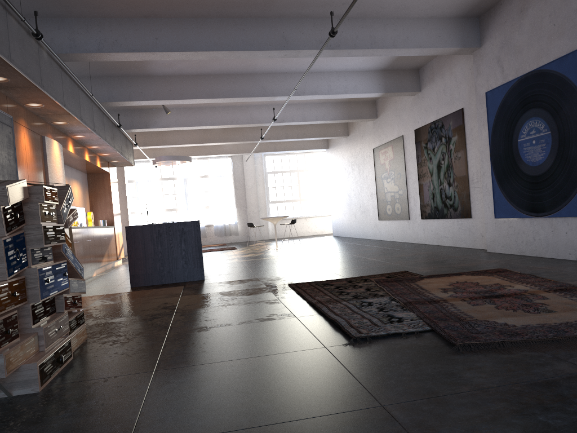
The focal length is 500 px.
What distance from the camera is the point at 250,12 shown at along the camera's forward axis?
7.42 metres

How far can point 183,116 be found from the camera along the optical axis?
13043 mm

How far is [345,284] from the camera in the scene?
6054mm

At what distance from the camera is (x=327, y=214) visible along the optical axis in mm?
22869

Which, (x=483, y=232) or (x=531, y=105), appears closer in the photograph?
(x=531, y=105)

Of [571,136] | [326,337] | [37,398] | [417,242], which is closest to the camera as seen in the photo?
[37,398]

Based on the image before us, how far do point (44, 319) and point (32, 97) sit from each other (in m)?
4.20

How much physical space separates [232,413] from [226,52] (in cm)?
640

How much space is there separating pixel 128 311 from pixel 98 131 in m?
5.18

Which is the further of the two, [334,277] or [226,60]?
[226,60]

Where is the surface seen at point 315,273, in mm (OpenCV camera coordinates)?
(86, 704, 7678)

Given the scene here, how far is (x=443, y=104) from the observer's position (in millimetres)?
10276

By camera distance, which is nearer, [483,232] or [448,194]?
[483,232]

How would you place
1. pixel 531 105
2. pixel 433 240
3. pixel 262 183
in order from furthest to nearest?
pixel 262 183 → pixel 433 240 → pixel 531 105

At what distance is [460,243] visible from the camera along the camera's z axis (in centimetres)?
1011

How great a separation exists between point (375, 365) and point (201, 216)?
19162 millimetres

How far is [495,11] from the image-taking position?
791 cm

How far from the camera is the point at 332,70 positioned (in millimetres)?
10783

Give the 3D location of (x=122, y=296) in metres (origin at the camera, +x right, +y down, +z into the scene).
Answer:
(-2.55, 0.94, 6.79)

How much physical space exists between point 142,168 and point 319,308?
18.1 metres

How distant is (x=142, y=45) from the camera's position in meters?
7.29

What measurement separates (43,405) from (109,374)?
0.50 metres

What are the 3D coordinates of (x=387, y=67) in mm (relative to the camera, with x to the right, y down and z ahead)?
(1696, -3487, 10918)
